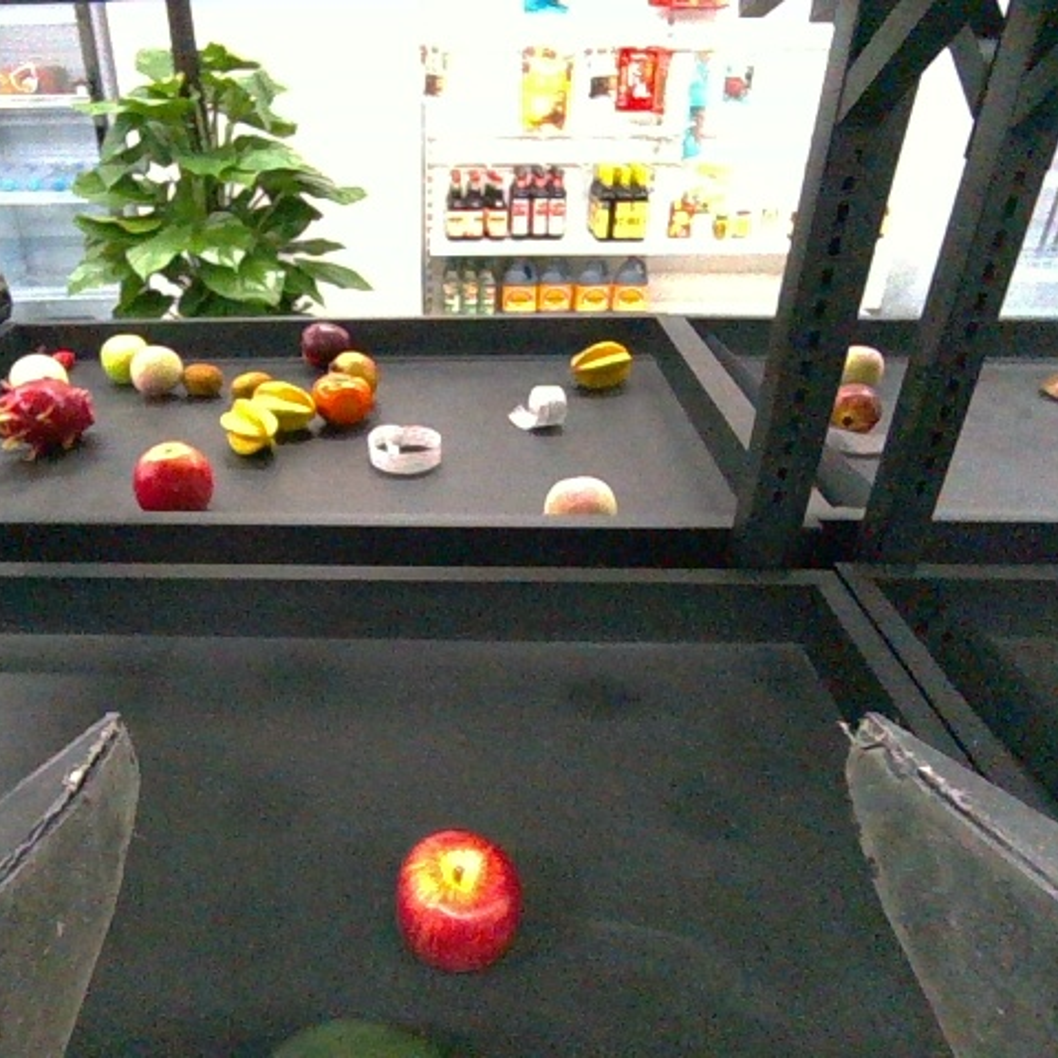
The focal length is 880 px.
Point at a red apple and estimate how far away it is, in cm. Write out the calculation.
Pixel: (459, 900)
Edge pixels: (459, 829), (459, 970)
Size in pixels = 970 - 829 = 141 px
Actual size ~ 8.0 cm
Depth = focal length * actual size / size in pixels = 880 * 8.0 / 141 = 49.9 cm
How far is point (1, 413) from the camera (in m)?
1.173
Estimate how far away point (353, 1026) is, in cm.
48.6
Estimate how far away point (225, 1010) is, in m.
0.526
